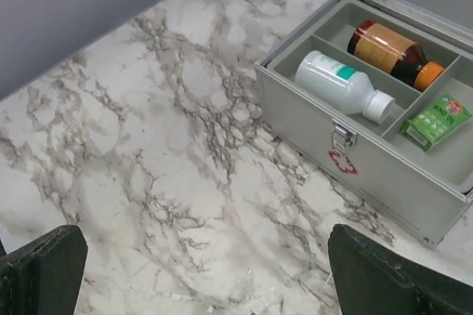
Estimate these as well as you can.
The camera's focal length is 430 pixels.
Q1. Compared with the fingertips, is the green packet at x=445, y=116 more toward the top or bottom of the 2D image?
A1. Top

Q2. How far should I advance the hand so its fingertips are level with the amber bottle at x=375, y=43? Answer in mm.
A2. Approx. 314 mm

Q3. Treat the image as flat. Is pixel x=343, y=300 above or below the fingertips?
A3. Below

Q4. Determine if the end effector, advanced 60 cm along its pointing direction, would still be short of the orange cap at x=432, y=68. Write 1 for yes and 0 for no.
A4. 0

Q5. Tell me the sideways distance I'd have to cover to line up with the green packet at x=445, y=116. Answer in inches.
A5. Right: 8.9 in

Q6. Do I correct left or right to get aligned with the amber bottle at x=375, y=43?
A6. Right

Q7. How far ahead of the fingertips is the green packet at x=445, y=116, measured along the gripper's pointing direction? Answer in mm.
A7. Approx. 230 mm

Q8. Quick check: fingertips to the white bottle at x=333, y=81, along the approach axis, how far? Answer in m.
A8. Approx. 0.270 m

